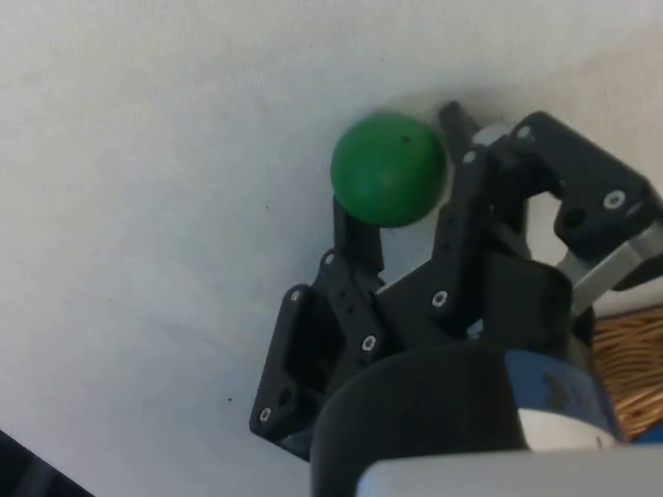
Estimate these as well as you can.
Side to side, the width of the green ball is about 4.2 centimeters.
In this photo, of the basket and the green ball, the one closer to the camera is the green ball.
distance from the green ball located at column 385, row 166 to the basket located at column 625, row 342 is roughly 14.9 centimeters
